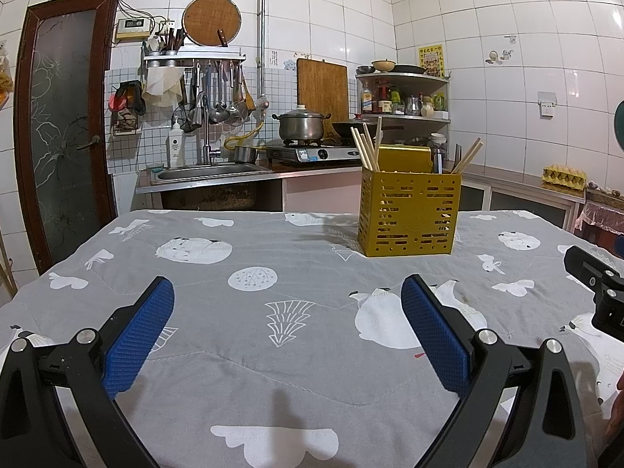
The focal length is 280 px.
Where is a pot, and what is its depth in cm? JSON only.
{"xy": [299, 125], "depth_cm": 142.1}
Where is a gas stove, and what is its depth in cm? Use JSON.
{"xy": [276, 151], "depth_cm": 147.7}
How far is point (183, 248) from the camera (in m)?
0.42
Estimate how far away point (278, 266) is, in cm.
37.2
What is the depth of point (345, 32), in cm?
186.7
